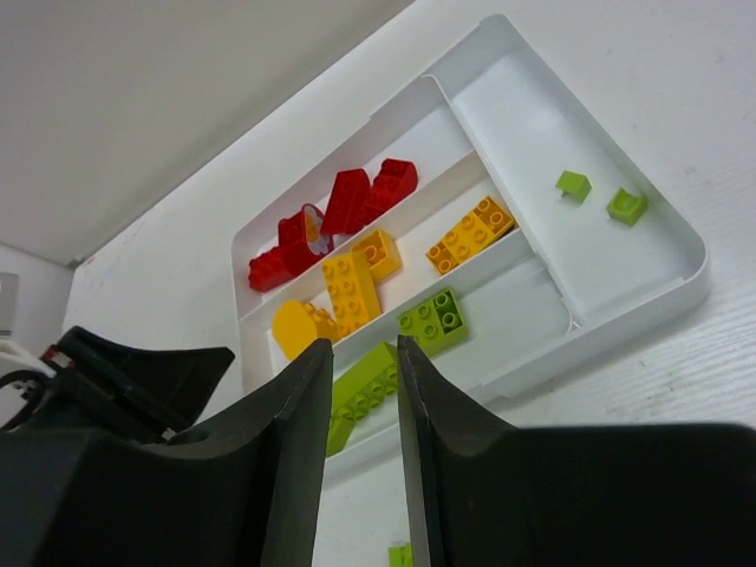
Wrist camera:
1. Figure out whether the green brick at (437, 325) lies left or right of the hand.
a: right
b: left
a
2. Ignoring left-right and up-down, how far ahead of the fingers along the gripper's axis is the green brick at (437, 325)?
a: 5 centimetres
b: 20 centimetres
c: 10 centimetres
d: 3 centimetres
c
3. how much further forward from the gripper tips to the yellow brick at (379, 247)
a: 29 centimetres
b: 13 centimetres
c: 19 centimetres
c
